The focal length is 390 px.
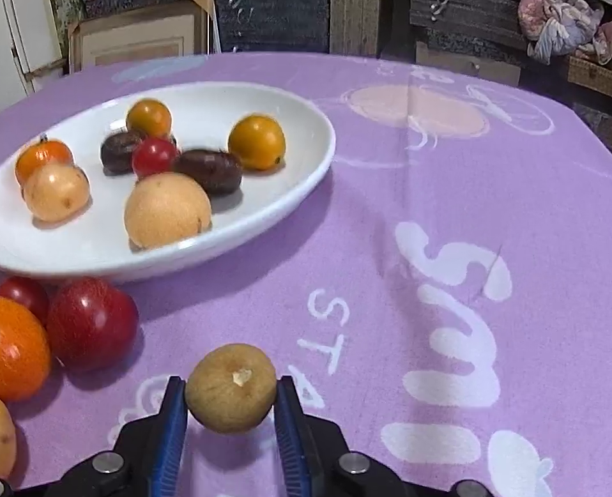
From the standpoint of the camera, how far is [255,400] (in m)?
0.106

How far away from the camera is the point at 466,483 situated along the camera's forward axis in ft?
0.229

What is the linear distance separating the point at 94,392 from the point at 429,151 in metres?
0.303

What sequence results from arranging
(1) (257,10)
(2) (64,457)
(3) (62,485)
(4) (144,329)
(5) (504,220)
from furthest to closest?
(1) (257,10) > (5) (504,220) > (4) (144,329) > (2) (64,457) > (3) (62,485)

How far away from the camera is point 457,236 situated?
0.231m

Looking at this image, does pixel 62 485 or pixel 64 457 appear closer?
pixel 62 485

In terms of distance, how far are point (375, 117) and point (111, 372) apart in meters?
0.325

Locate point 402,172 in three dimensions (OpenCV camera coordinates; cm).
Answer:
(7.4, -5.8, 28.8)

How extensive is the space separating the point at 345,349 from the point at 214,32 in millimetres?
1368

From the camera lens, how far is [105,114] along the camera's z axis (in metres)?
0.319

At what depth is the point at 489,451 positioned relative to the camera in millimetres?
129

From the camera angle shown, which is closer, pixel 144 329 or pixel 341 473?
pixel 341 473

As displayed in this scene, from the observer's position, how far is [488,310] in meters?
0.187

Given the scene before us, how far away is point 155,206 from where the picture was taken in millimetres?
184

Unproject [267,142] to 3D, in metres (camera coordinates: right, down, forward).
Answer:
(-0.023, -0.068, 0.245)

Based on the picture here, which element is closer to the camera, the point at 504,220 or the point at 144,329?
the point at 144,329

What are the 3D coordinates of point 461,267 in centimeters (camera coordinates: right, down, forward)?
(8.9, 0.9, 21.0)

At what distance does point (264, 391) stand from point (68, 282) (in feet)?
0.318

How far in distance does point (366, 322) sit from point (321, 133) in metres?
0.135

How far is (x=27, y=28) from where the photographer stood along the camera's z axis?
108.2 centimetres

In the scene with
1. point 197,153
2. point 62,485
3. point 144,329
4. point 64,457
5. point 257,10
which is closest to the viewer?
point 62,485

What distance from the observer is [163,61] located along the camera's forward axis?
2.022ft

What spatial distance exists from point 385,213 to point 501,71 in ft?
3.774
